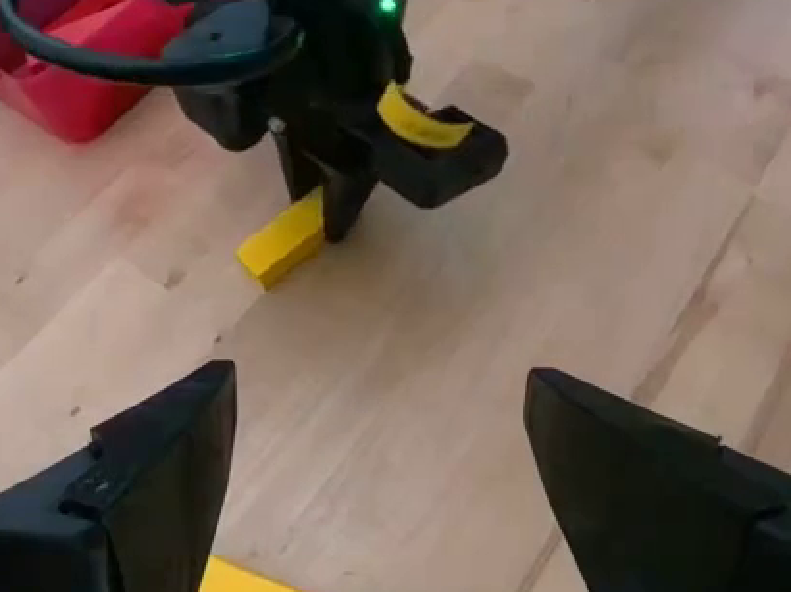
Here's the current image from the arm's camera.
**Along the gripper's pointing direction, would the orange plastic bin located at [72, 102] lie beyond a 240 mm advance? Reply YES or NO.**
YES

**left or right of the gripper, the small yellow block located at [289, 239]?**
left

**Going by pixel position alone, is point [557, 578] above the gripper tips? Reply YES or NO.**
NO

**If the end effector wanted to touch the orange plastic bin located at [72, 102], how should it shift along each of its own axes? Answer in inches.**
6.9 in to the left; 1.3 in up; 12.7 in forward

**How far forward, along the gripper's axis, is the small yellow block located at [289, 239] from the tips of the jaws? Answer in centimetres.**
around 24.1 cm

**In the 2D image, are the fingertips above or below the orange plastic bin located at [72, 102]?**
below

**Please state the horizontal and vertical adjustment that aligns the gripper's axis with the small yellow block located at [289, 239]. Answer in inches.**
1.2 in to the left; 1.4 in down

